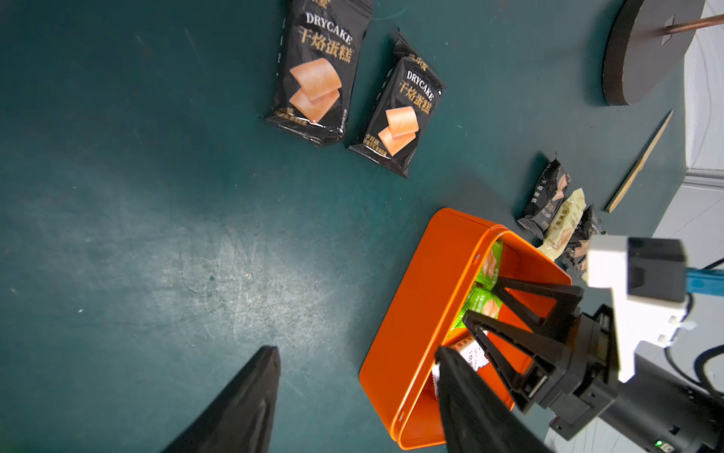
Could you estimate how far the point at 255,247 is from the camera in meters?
0.159

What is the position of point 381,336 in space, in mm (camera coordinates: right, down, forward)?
(20, 97, 227)

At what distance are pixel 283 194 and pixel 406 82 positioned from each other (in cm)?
10.4

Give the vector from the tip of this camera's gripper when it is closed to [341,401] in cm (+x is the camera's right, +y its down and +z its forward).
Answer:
(-1.6, 10.4, 13.6)

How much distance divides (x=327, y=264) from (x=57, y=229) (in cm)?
13.7

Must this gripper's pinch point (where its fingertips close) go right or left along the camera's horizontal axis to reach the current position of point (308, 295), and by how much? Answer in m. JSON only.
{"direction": "left", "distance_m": 0.037}

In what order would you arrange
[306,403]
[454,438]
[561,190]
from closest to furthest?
[454,438] → [306,403] → [561,190]

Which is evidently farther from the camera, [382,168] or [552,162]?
[552,162]

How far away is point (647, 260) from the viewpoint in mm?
160

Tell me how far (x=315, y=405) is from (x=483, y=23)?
0.323m

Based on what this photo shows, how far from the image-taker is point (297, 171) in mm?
159

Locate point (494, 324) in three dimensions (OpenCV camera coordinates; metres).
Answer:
(0.117, 0.085, 0.219)

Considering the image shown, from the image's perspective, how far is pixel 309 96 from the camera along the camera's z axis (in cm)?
13.5

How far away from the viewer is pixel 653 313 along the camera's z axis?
15.4 cm

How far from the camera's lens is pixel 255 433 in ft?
0.240

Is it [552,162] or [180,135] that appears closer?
[180,135]

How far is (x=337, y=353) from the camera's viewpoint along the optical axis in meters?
0.215

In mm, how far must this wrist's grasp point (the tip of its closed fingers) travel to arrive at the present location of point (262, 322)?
105

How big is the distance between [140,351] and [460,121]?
26.5 centimetres

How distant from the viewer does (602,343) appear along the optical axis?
0.638 ft

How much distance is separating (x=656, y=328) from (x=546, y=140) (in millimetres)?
192

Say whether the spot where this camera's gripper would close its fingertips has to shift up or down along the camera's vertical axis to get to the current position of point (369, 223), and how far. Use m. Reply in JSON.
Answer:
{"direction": "up", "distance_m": 0.048}

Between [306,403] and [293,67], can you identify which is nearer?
[293,67]

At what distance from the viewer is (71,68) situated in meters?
0.104

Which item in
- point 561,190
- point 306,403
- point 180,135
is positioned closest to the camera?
point 180,135

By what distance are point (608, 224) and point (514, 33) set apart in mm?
397

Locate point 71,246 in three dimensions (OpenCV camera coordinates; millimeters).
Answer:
(-134, 12, 119)
